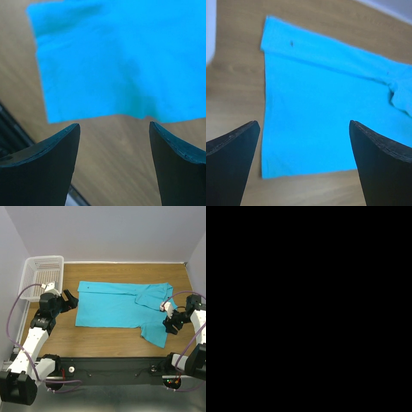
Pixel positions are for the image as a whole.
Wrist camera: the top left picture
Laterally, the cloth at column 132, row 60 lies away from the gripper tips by 2 centimeters to the right.
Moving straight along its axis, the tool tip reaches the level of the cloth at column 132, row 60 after 10 centimeters.
